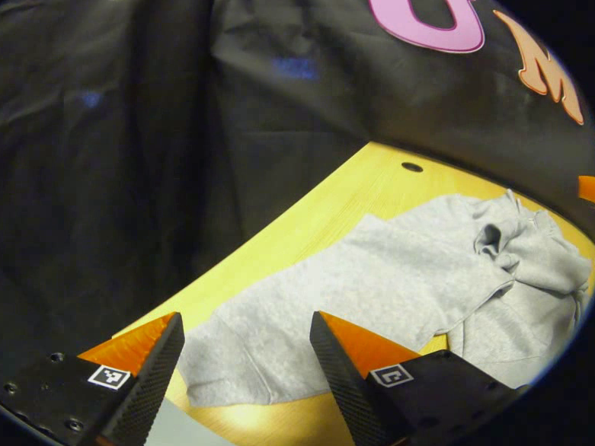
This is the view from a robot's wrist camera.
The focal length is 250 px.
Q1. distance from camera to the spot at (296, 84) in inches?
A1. 20.8 inches.

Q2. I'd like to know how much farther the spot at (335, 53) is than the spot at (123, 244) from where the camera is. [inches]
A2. 2.8 inches.

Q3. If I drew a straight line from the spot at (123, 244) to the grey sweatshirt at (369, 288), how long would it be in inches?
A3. 17.6 inches.

